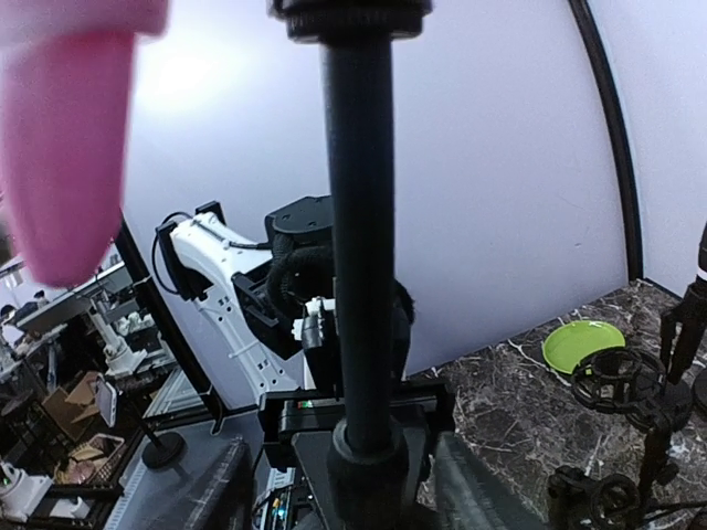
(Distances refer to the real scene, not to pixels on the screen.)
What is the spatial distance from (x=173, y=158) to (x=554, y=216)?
2.436ft

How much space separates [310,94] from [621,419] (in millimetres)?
709

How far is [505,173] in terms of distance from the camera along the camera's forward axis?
0.650m

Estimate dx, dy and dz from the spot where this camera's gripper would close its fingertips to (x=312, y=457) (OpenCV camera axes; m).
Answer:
(-0.014, 0.033, 0.059)

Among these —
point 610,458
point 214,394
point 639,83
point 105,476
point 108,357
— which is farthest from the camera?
point 108,357

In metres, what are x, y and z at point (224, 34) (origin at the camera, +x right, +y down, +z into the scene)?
(-0.211, -0.411, 0.565)

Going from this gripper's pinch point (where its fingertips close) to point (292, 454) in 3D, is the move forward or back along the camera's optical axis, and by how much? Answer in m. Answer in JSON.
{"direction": "forward", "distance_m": 0.067}

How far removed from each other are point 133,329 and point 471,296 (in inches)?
41.70

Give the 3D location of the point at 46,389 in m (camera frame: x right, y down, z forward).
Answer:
(-2.406, 0.999, 2.309)

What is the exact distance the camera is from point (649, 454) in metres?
0.217

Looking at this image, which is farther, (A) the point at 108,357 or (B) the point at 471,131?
(A) the point at 108,357

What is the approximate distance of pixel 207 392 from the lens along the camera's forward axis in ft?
2.517

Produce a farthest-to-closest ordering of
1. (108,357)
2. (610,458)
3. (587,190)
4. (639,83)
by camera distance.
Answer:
(108,357) > (587,190) > (639,83) > (610,458)

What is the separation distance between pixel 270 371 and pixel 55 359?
3.347 metres

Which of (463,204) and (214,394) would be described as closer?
(463,204)

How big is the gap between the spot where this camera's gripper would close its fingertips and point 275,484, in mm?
563

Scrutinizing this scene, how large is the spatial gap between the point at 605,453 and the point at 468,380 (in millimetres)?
292

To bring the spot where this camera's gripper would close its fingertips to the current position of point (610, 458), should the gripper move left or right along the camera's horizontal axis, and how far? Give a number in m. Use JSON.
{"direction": "right", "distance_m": 0.344}

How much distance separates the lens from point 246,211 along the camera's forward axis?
668 mm

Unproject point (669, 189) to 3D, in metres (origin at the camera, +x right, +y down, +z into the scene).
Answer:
(0.616, -0.145, 0.520)

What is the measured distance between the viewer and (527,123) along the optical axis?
62.0 centimetres

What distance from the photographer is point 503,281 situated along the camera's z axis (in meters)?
0.714

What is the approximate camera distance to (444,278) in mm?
712

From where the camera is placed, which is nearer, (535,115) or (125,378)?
(535,115)

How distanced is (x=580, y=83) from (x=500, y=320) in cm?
52.0

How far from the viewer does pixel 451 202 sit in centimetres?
66.8

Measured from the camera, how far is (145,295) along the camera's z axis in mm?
689
